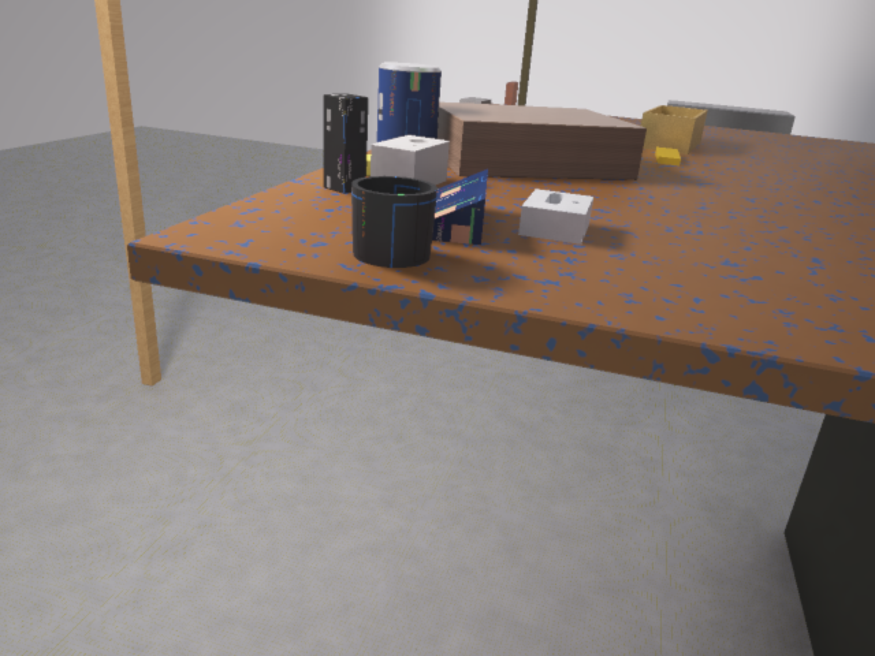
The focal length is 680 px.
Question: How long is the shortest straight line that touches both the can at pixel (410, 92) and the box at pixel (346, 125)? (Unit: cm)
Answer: about 13.4 centimetres

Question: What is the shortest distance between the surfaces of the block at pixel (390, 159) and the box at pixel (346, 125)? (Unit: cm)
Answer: about 1.5 centimetres

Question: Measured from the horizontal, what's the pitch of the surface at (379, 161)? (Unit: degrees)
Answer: about 90 degrees

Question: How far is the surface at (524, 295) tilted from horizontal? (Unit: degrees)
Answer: about 0 degrees

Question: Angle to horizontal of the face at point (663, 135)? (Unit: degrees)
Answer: about 90 degrees

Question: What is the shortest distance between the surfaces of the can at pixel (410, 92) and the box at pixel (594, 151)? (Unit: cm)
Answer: about 0.6 centimetres

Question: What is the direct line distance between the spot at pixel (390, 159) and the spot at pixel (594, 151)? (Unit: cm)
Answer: about 26.3 centimetres

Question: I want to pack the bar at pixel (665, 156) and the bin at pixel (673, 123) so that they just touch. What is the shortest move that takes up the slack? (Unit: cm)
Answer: about 2.7 centimetres

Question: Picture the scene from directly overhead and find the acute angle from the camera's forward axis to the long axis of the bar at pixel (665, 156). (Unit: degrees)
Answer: about 13 degrees

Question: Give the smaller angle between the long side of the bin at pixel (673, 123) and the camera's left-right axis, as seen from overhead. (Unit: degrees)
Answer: about 64 degrees

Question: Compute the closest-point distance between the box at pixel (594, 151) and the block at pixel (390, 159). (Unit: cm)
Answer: about 3.0 centimetres

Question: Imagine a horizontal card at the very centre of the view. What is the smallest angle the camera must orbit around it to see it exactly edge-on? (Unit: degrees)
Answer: about 24 degrees

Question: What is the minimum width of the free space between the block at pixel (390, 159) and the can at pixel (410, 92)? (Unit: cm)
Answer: about 5.2 centimetres

